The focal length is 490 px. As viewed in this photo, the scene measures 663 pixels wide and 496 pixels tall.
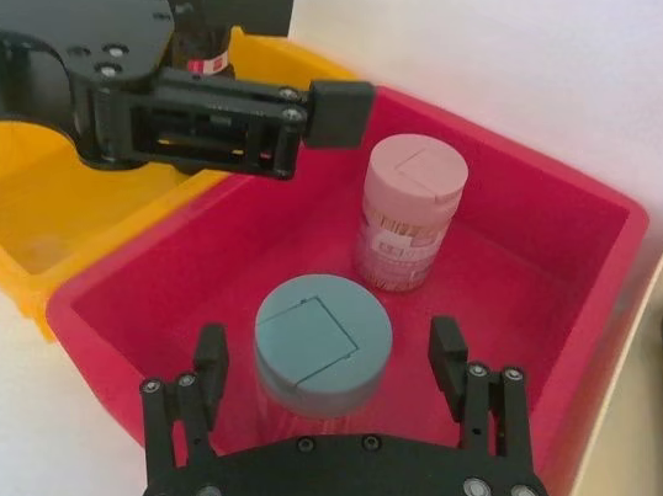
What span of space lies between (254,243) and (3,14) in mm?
182

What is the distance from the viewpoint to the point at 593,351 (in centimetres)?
19.8

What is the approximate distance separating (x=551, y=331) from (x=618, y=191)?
85 mm

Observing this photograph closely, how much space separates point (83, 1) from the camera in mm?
123

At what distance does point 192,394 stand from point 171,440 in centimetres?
1.4

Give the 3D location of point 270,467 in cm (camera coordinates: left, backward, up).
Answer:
(1.3, -10.5, -4.7)

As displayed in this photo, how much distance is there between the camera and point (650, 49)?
0.763 ft

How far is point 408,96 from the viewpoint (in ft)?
1.042

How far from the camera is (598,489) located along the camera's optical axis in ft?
0.763

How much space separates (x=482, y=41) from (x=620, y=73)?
0.242 feet

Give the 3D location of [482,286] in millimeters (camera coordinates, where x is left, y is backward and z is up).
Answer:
(-92, -301, -23)

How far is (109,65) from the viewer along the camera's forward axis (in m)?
0.106

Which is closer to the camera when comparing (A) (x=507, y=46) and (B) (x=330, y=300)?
(B) (x=330, y=300)

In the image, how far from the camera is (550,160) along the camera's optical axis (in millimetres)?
283

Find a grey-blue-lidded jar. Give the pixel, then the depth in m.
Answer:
(323, 344), 0.171 m

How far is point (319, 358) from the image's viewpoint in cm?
16.7

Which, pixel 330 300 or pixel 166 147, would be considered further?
pixel 330 300

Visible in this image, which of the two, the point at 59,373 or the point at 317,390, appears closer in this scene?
the point at 317,390
